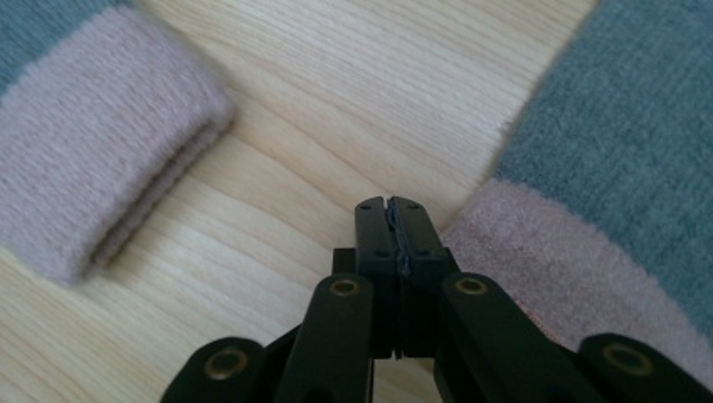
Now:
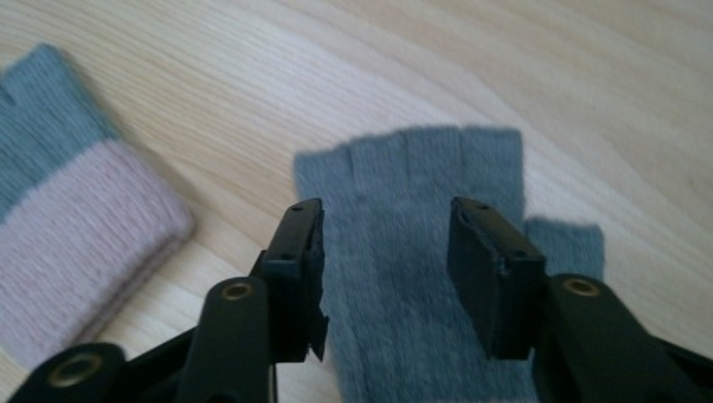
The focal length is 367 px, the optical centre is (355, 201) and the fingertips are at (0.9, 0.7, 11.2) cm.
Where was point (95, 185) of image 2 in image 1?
[109, 57]
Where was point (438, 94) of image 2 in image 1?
out of view
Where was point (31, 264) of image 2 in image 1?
[37, 154]
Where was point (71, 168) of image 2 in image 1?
[77, 38]
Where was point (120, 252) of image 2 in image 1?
[147, 137]
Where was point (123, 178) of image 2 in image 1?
[144, 50]
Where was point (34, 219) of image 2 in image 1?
[36, 98]
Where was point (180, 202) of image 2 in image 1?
[217, 81]
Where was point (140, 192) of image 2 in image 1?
[167, 65]
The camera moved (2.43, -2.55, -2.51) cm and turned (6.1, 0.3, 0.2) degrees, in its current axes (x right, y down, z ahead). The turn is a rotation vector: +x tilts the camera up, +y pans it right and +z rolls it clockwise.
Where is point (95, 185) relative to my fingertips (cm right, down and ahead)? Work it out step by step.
Same point in image 1: (109, 57)
Lens distortion: small
With the camera's turn undone = (109, 57) rotated by (-6.1, -0.3, -0.2) degrees = (114, 101)
Disparity in y = 101 − 185 = -84 px
Pixels from centre = 101 − 201 = -100 px
Depth = (focal length × move down − pixels from centre × move ahead) ÷ disparity = (367 × (-2.55) − (-100) × (-2.51)) ÷ (-84) = (-935.85 − 251) ÷ (-84) = -1186.85 ÷ (-84) = 14.1 cm
Right of the camera = (x − centre x) × depth ÷ focal length = (95 − 355) × 14.1 ÷ 367 = -10.0 cm
Down from the camera = (y − centre y) × depth ÷ focal length = (185 − 201) × 14.1 ÷ 367 = -0.6 cm
From the fingertips = (right, down, depth) − fingertips = (-10.0, -0.6, 14.1) − (0.9, 0.7, 11.2) = (-10.9, -1.3, 2.9) cm
Between the fingers? no
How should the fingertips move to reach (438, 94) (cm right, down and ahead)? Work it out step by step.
Same point in image 1: out of view, so can't triangulate
Depth by eye ≈ 15.6 cm
Right of the camera = (x − centre x) × depth ÷ focal length = (438 − 355) × 15.6 ÷ 367 = 3.5 cm
Down from the camera = (y − centre y) × depth ÷ focal length = (94 − 201) × 15.6 ÷ 367 = -4.5 cm
From the fingertips = (right, down, depth) − fingertips = (3.5, -4.5, 15.6) − (0.9, 0.7, 11.2) = (2.6, -5.2, 4.4) cm
Between the fingers? no
